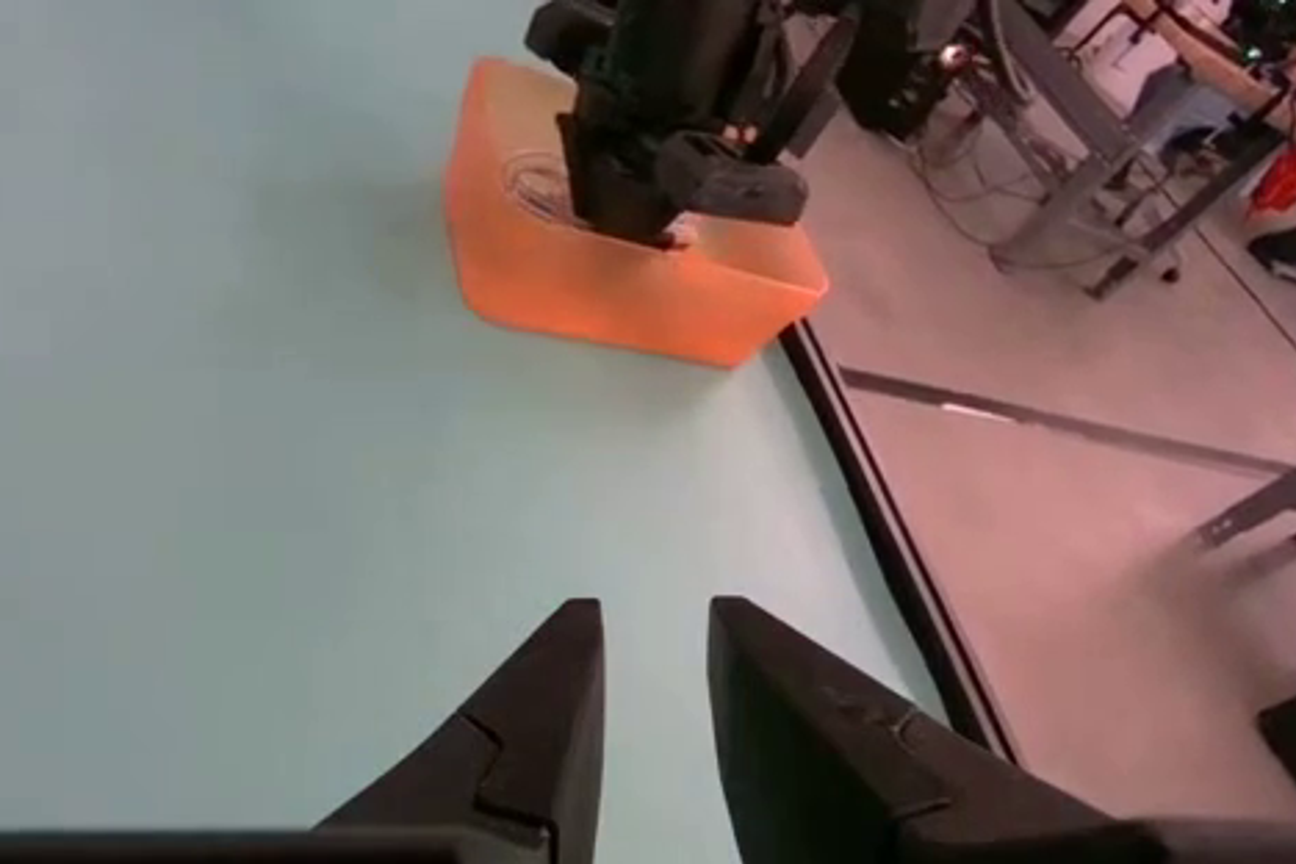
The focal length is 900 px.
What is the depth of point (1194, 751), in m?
1.917
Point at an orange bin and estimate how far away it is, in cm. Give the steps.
Location: (696, 303)
Opposite edges: (452, 152), (758, 347)
Span in the image = sqrt((758 - 452)^2 + (347 - 152)^2) = 363 px
Real span: about 18.4 cm
Distance = focal length * real span / span in the image = 900 * 18.4 / 363 = 45.6 cm
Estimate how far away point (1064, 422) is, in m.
2.568
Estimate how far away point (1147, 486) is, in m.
2.556
